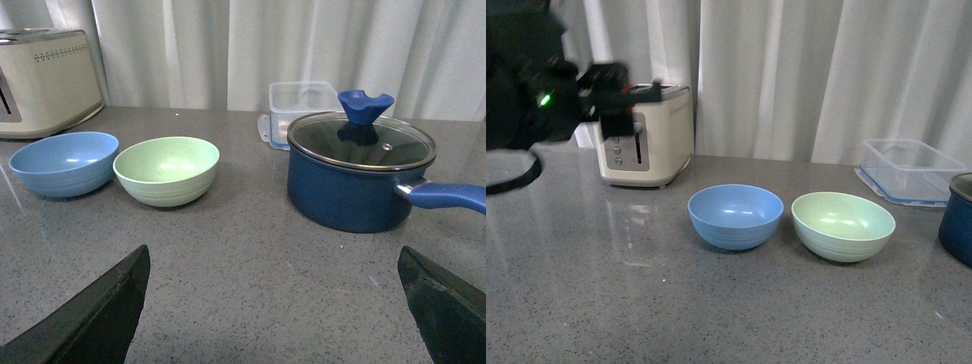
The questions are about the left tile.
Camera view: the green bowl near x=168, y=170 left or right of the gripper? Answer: Left!
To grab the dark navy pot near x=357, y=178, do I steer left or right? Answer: Right for the dark navy pot near x=357, y=178.
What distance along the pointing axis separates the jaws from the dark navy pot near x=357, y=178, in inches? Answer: 8 inches along the approach axis.
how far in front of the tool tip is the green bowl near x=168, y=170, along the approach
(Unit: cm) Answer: Approximately 32 centimetres.
